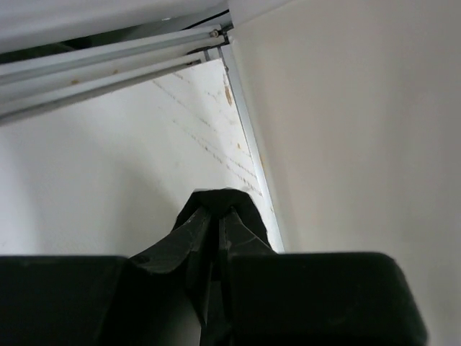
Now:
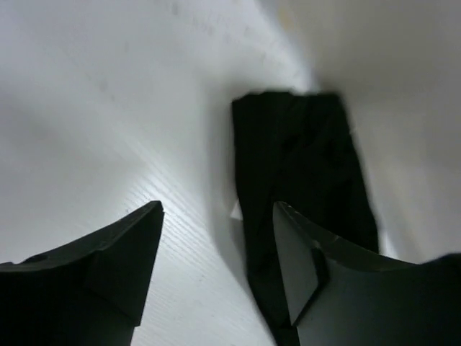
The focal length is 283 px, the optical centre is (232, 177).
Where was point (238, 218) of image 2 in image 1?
hidden
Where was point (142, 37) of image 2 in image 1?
[184, 168]
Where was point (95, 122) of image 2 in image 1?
[151, 203]
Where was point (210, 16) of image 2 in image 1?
[217, 164]
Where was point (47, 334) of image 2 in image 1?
on the gripper
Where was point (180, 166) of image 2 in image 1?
hidden
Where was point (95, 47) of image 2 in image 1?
[164, 169]
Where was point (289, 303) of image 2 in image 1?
on the gripper
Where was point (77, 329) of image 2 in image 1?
on the gripper
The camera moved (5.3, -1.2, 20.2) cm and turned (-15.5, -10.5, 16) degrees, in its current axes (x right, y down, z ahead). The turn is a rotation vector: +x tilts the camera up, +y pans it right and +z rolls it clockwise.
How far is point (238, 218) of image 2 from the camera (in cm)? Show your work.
Match in image 1: hidden, so can't triangulate
Depth: about 26.2 cm
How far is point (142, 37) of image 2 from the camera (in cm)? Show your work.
Match in image 1: (184, 168)
Lens distortion: small
With the camera's turn undone = (184, 168) rotated by (15.5, 10.5, -16) degrees = (224, 97)
Shift in x = 224 - 142 = 82 px
Pixels from centre = 224 - 232 = -8 px
Depth = (focal length * move right - pixels from centre * move ahead) / shift = (283 * 5.3 - (-8) * 20.2) / 82 = (1499.9 - (-161.6)) / 82 = 1661.5 / 82 = 20.3 cm
